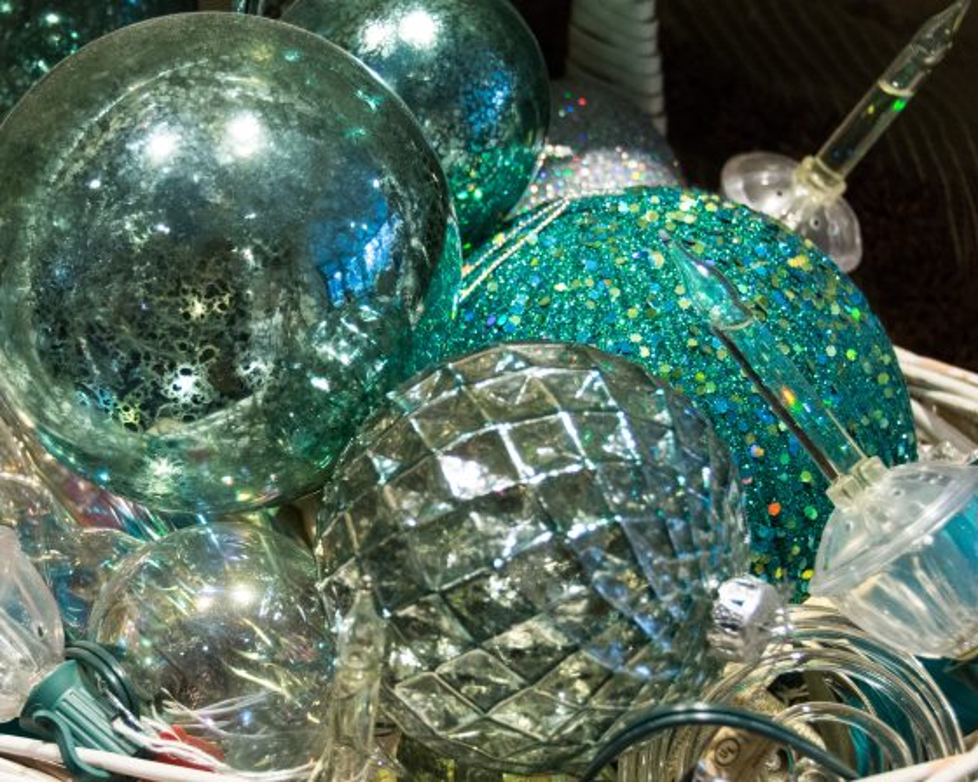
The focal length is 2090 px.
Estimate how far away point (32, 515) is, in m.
0.55
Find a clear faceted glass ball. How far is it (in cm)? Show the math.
Pixel: (533, 550)
Endpoints: (502, 770), (568, 344)
Size in the image = √((568 − 502)² + (770 − 344)²) = 431 px
Physical size ≈ 9.7 cm
Depth = focal length × physical size ÷ size in the image = 2090 × 9.7 ÷ 431 = 47.0 cm
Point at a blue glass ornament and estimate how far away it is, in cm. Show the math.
Pixel: (678, 342)
Endpoints: (503, 234), (912, 454)
Size in the image = √((912 − 503)² + (454 − 234)²) = 464 px
Physical size ≈ 12.2 cm
Depth = focal length × physical size ÷ size in the image = 2090 × 12.2 ÷ 464 = 55.0 cm
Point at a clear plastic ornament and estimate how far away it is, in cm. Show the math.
Pixel: (226, 641)
Endpoints: (145, 547), (320, 754)
Size in the image = √((320 − 145)² + (754 − 547)²) = 271 px
Physical size ≈ 6.5 cm
Depth = focal length × physical size ÷ size in the image = 2090 × 6.5 ÷ 271 = 50.1 cm
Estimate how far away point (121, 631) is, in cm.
49.9
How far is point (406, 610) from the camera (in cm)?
46.5
